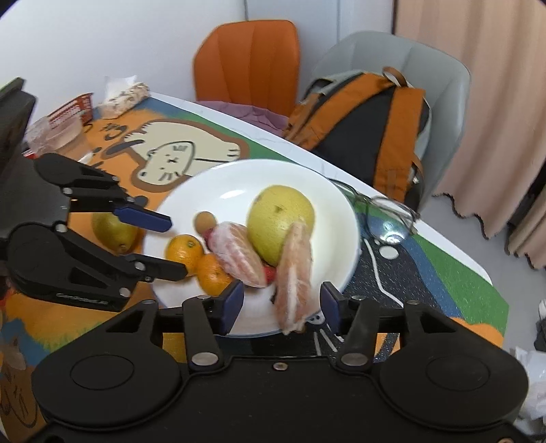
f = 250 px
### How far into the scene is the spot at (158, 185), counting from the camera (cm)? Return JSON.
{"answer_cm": 34.6}

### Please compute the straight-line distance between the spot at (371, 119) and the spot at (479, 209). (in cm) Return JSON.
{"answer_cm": 115.6}

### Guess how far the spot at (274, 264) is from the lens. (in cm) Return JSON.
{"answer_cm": 21.9}

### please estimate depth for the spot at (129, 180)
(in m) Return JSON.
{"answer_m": 0.362}

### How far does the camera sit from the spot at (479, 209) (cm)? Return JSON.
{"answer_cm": 113.9}

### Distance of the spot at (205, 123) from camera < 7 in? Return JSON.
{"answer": false}

